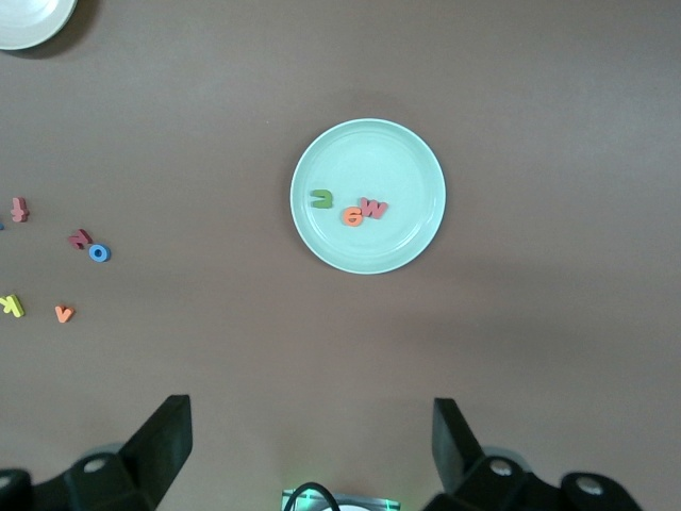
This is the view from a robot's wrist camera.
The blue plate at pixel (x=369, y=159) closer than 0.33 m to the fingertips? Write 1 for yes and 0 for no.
0
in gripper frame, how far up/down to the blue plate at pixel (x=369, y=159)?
up by 0.143 m
